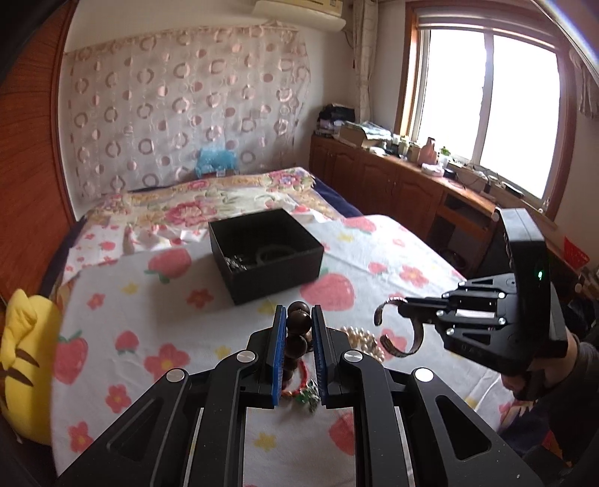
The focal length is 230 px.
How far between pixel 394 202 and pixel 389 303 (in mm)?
1440

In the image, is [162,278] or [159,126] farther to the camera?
[159,126]

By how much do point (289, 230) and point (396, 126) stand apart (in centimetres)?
192.1

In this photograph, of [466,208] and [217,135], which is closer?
[466,208]

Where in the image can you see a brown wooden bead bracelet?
(298, 325)

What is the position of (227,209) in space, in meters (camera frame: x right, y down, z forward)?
(-0.351, -0.221, 1.075)

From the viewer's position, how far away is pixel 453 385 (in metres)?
0.194

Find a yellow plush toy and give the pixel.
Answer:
[26,360]

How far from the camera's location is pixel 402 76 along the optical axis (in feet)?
4.587

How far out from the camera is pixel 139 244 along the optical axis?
735mm

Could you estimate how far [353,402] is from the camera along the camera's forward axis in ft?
0.211

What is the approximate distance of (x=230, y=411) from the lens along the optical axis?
0.166 feet

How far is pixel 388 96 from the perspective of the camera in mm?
1628

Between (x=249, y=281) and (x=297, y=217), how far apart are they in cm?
64.1

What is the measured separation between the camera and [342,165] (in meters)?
1.871

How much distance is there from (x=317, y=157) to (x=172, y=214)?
5.314ft

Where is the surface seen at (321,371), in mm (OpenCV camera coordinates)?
(8, 42, 75)

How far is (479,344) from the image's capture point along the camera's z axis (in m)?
0.125

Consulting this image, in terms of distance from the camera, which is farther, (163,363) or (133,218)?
(133,218)
